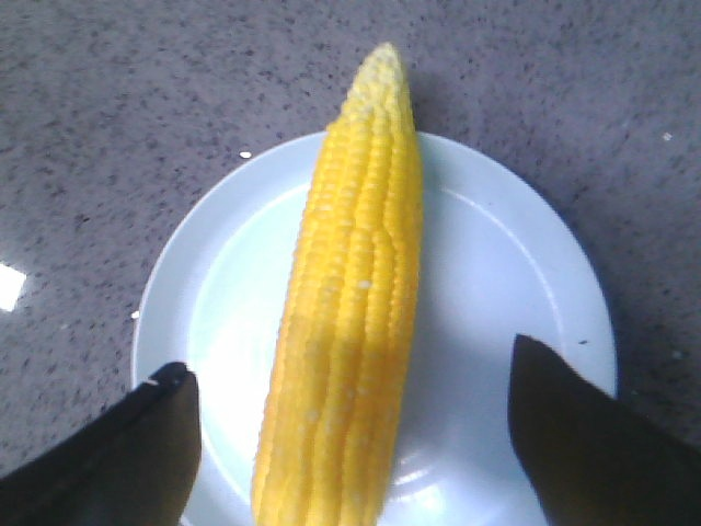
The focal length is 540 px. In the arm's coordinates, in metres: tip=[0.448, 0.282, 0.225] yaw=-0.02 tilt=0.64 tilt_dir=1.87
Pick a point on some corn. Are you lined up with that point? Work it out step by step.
Corn: at (351, 330)
Going straight down, the gripper lands at: (406, 392)
Gap right in the picture ≈ -0.015 m
Gap up in the picture ≈ 0.021 m
Picture right, in the arm's axes = (cos(yaw), sin(yaw)) = (cos(-0.02), sin(-0.02)) = (1.000, -0.020)
Picture up, in the arm's axes = (-sin(yaw), cos(yaw)) = (0.020, 1.000)
Move = gap right × picture right + gap up × picture up = -0.015 × (1.000, -0.020) + 0.021 × (0.020, 1.000) = (-0.015, 0.021) m
Target = tip + move = (0.448, 0.282) + (-0.015, 0.021) = (0.433, 0.303) m
Length of the move = √((-0.015)² + 0.021²) = 0.026 m
Lined up (within 0.02 m)? 0.026 ≥ 0.02, so no
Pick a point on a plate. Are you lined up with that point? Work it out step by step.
Plate: at (493, 285)
Going straight down, the gripper lands at: (406, 392)
Gap right in the picture ≈ 0.031 m
Gap up in the picture ≈ 0.041 m
Picture right, in the arm's axes = (cos(yaw), sin(yaw)) = (cos(-0.02), sin(-0.02)) = (1.000, -0.020)
Picture up, in the arm's axes = (-sin(yaw), cos(yaw)) = (0.020, 1.000)
Move = gap right × picture right + gap up × picture up = 0.031 × (1.000, -0.020) + 0.041 × (0.020, 1.000) = (0.032, 0.040) m
Target = tip + move = (0.448, 0.282) + (0.032, 0.040) = (0.480, 0.322) m
Length of the move = √(0.032² + 0.040²) = 0.051 m
Lined up (within 0.02 m)? 0.051 ≥ 0.02, so no
